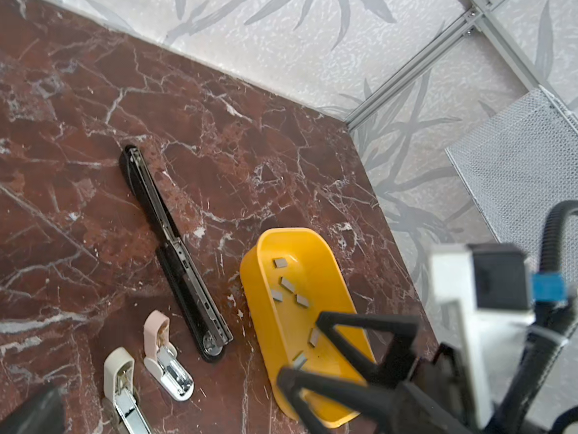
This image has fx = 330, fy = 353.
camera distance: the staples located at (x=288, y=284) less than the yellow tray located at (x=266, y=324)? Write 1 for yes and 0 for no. 0
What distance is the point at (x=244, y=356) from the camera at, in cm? ~44.2 centimeters
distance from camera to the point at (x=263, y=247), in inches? ~20.8 inches
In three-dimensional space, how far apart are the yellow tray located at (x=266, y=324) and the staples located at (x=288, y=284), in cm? ~11.6 centimeters
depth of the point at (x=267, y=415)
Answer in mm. ~428 millimeters
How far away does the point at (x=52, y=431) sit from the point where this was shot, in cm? ~8.0 centimeters
